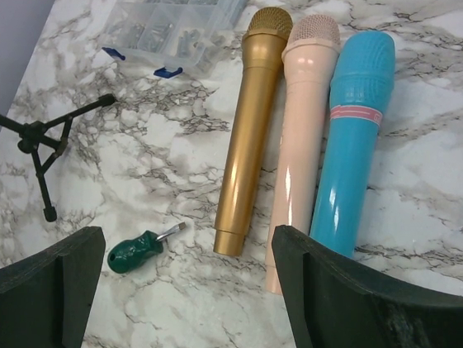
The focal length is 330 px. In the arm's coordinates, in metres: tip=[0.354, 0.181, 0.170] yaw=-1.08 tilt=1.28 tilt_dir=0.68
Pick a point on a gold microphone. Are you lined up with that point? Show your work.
Gold microphone: at (266, 38)
Going straight down, the gripper lands at: (294, 267)
Offset right in the picture ≈ 0.013 m, ignoring height (the point only appears left of the landing spot because of the viewpoint)
Offset up in the picture ≈ 0.197 m
Picture right, in the arm's axes = (cos(yaw), sin(yaw)) = (cos(-1.08), sin(-1.08)) = (0.471, -0.882)
Picture up, in the arm's axes = (-sin(yaw), cos(yaw)) = (0.882, 0.471)
Move = offset right * picture right + offset up * picture up = 0.013 * (0.471, -0.882) + 0.197 * (0.882, 0.471) = (0.180, 0.081) m
New position = tip + move = (0.354, 0.181) + (0.180, 0.081) = (0.534, 0.262) m
Distance to move = sqrt(0.180^2 + 0.081^2) = 0.197 m
Lined up (within 0.02 m)? 0.197 >= 0.02, so no
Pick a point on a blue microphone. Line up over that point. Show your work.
Blue microphone: at (362, 78)
Going straight down, the gripper lands at: (294, 267)
Offset right in the picture ≈ 0.081 m
Offset up in the picture ≈ 0.124 m
Picture right, in the arm's axes = (cos(yaw), sin(yaw)) = (cos(-1.08), sin(-1.08)) = (0.471, -0.882)
Picture up, in the arm's axes = (-sin(yaw), cos(yaw)) = (0.882, 0.471)
Move = offset right * picture right + offset up * picture up = 0.081 * (0.471, -0.882) + 0.124 * (0.882, 0.471) = (0.148, -0.013) m
New position = tip + move = (0.354, 0.181) + (0.148, -0.013) = (0.502, 0.168) m
Distance to move = sqrt(0.148^2 + (-0.013)^2) = 0.149 m
Lined up before moving (within 0.02 m)? 0.149 >= 0.02, so no
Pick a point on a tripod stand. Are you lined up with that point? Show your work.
Tripod stand: at (32, 133)
Going straight down, the gripper lands at: (294, 267)
Offset right in the picture ≈ -0.331 m
Offset up in the picture ≈ 0.204 m
Picture right, in the arm's axes = (cos(yaw), sin(yaw)) = (cos(-1.08), sin(-1.08)) = (0.471, -0.882)
Picture up, in the arm's axes = (-sin(yaw), cos(yaw)) = (0.882, 0.471)
Move = offset right * picture right + offset up * picture up = -0.331 * (0.471, -0.882) + 0.204 * (0.882, 0.471) = (0.024, 0.388) m
New position = tip + move = (0.354, 0.181) + (0.024, 0.388) = (0.378, 0.569) m
Distance to move = sqrt(0.024^2 + 0.388^2) = 0.389 m
Lined up (within 0.02 m)? 0.389 >= 0.02, so no
